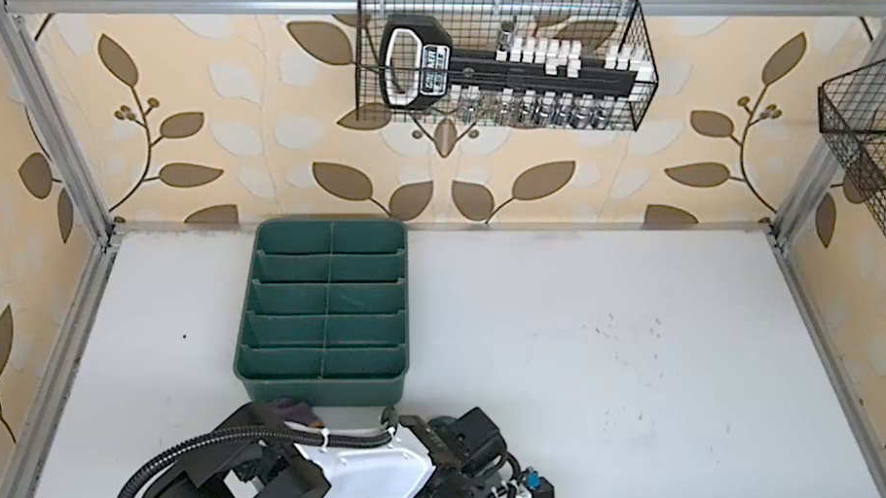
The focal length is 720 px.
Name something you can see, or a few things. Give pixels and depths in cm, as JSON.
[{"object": "black socket set tool", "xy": [421, 67], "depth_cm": 85.2}]
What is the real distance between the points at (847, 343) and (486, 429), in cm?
71.0
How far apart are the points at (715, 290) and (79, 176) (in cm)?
104.6
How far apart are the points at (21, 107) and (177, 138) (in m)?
0.220
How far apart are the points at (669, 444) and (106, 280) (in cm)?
89.7
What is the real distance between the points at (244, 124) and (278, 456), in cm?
69.5
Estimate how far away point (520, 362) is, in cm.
105.9
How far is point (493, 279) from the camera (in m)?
1.195
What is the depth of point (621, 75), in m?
0.846
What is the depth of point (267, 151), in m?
1.141
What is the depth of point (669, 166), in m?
1.165
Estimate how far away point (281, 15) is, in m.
0.967
